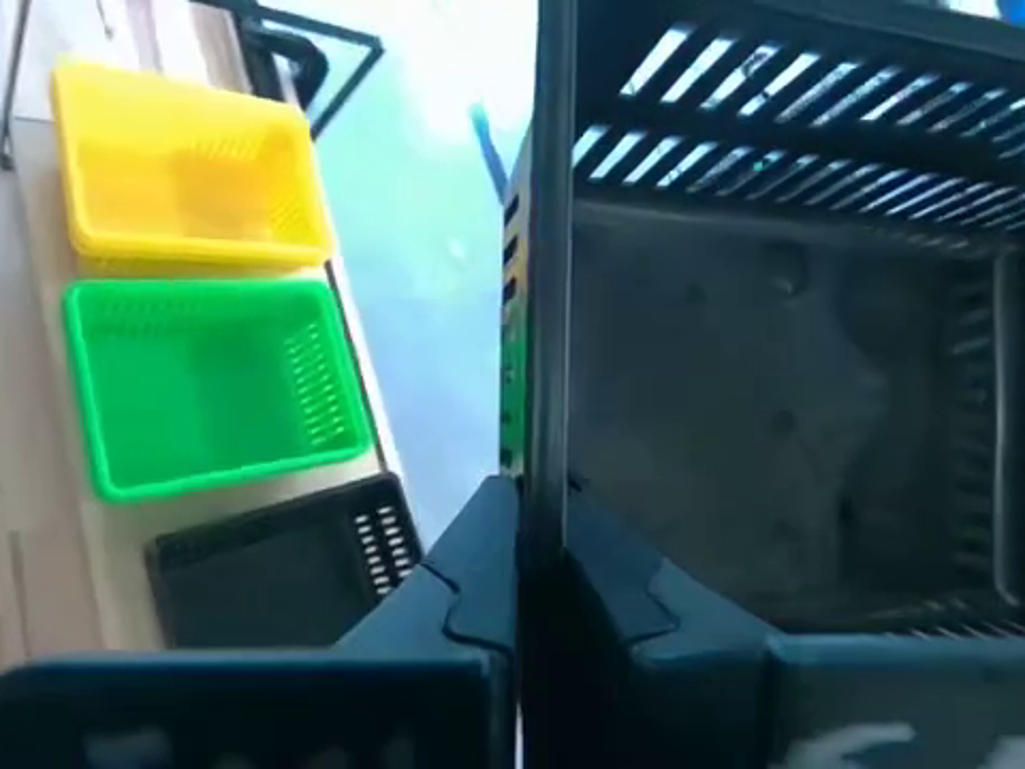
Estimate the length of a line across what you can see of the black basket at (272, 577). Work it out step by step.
Physical span ≈ 15.6 cm
Opposite edges: (158, 614), (417, 541)
Span in pixels = √((417 − 158)² + (614 − 541)²) = 269 px
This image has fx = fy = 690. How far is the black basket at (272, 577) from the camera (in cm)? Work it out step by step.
Depth = focal length × physical span / span in pixels = 690 × 15.6 / 269 = 40.0 cm
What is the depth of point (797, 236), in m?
0.22
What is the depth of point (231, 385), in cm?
45.6
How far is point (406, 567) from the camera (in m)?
0.44
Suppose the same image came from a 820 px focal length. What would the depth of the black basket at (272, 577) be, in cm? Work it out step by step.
Depth = focal length × physical span / span in pixels = 820 × 15.6 / 269 = 47.6 cm
